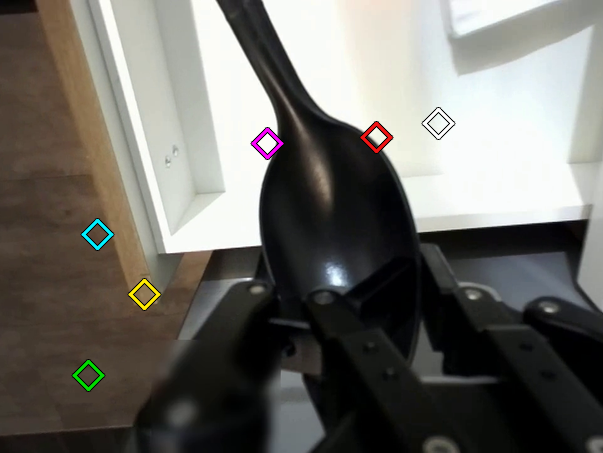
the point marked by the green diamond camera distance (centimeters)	154.3
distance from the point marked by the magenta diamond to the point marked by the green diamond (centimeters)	142.8
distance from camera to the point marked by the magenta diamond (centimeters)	41.1
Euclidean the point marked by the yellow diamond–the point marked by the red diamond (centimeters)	23.5
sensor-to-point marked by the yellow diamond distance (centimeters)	37.1
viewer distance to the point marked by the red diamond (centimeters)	40.7
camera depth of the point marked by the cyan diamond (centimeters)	128.7
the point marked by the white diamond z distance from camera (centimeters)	39.6
